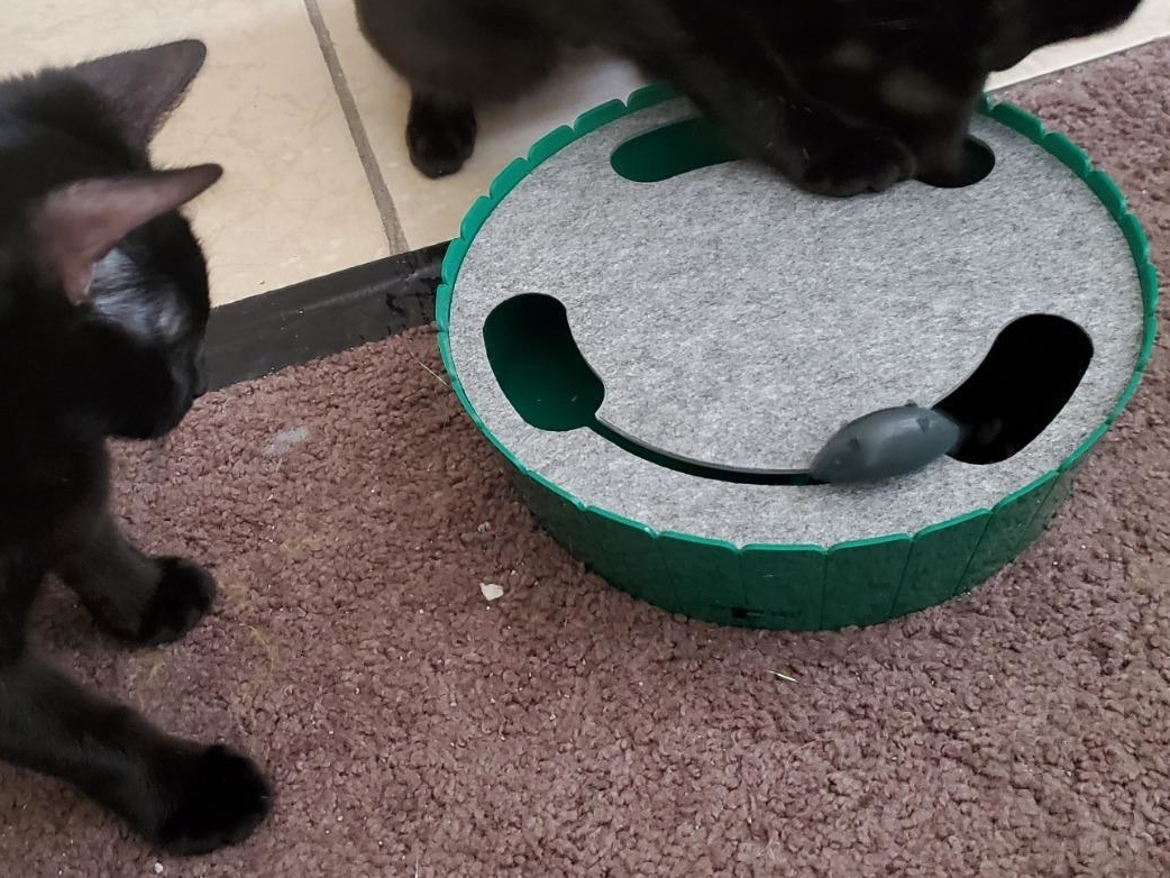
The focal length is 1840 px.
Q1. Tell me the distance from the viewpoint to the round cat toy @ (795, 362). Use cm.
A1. 69.8 cm.

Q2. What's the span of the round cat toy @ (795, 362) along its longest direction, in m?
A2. 0.265 m.

